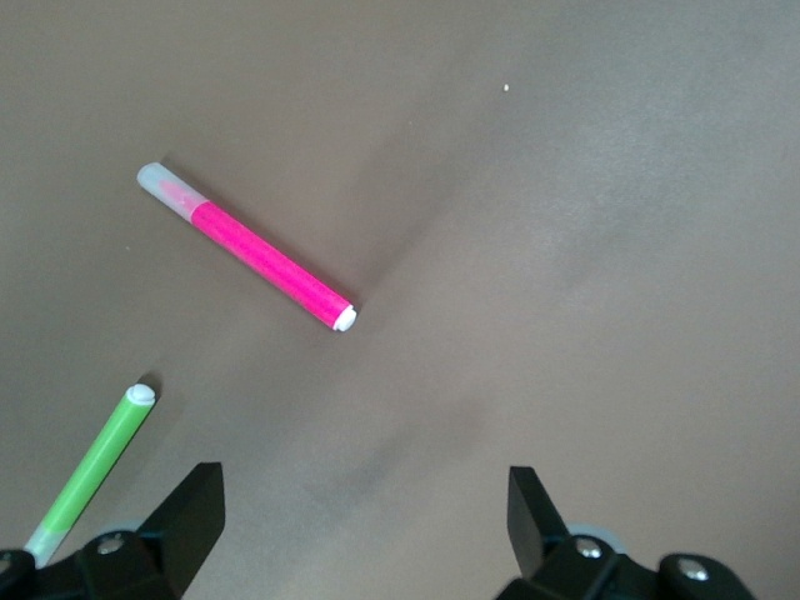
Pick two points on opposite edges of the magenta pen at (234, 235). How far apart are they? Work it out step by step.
True span ≈ 13.4 cm
Edge pixels: (143, 167), (351, 323)
Apparent span = √((351 - 143)² + (323 - 167)²) = 260 px
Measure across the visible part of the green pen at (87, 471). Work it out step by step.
True span ≈ 1.6 cm
Edge pixels: (78, 466), (103, 482)
Apparent span = √((103 - 78)² + (482 - 466)²) = 30 px
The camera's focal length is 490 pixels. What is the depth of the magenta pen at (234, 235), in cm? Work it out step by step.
Distance = focal length · true span / apparent span = 490 · 13.4 / 260 = 25.3 cm
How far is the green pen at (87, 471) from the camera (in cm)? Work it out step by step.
Distance = focal length · true span / apparent span = 490 · 1.6 / 30 = 26.1 cm
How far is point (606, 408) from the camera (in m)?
0.243
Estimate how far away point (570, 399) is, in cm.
24.5
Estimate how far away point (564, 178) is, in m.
0.235
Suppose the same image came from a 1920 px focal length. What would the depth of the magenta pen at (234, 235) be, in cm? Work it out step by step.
Distance = focal length · true span / apparent span = 1920 · 13.4 / 260 = 99.0 cm
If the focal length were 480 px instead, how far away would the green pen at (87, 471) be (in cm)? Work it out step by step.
Distance = focal length · true span / apparent span = 480 · 1.6 / 30 = 25.6 cm
